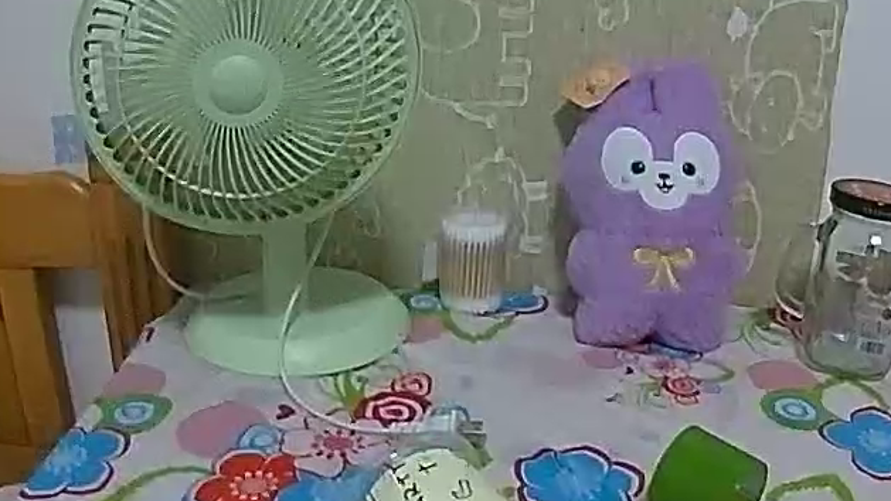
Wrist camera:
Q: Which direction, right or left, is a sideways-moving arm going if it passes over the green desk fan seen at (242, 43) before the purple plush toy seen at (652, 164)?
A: right
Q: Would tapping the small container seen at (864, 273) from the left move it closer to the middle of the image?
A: no
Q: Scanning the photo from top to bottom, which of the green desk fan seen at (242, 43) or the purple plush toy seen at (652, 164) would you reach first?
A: the green desk fan
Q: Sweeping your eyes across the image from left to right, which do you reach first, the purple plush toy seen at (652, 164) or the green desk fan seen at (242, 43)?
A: the green desk fan
